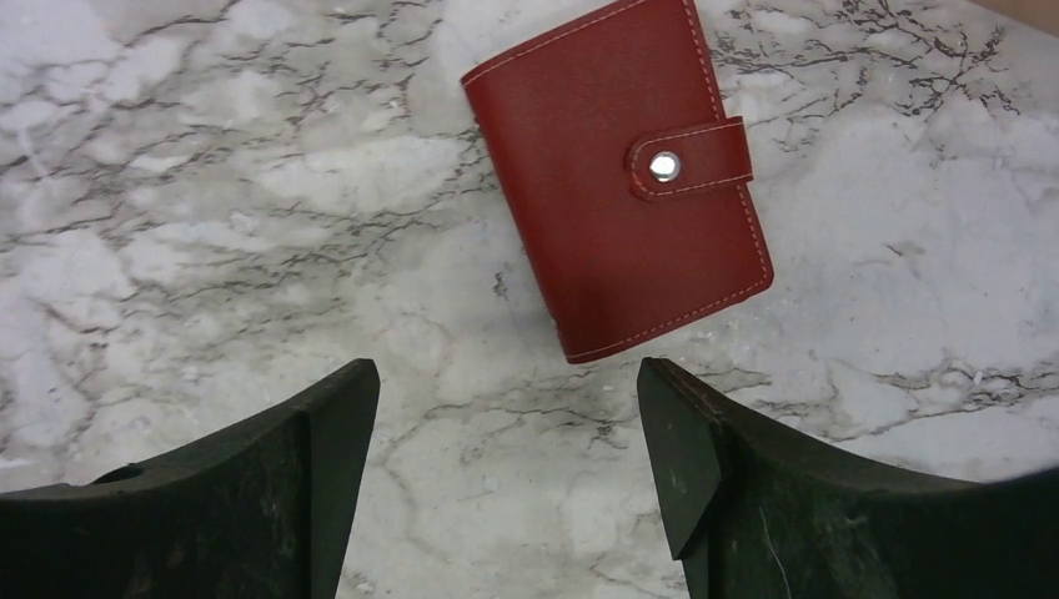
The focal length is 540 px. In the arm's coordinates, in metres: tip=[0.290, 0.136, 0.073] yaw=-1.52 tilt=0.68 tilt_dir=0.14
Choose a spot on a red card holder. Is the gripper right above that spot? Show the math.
Red card holder: at (620, 152)
Spot straight below the gripper: (524, 320)
Error right in the image: about 0.033 m
Error up in the image: about 0.060 m
Image right, in the arm's axes = (cos(yaw), sin(yaw)) = (cos(-1.52), sin(-1.52)) = (0.051, -0.999)
Image up, in the arm's axes = (-sin(yaw), cos(yaw)) = (0.999, 0.051)
Move = error right * image right + error up * image up = 0.033 * (0.051, -0.999) + 0.060 * (0.999, 0.051) = (0.062, -0.030) m
Goal = tip + move = (0.290, 0.136) + (0.062, -0.030) = (0.352, 0.106) m
Distance to move = sqrt(0.062^2 + (-0.030)^2) = 0.069 m
Lined up (within 0.02 m)? 0.069 >= 0.02, so no
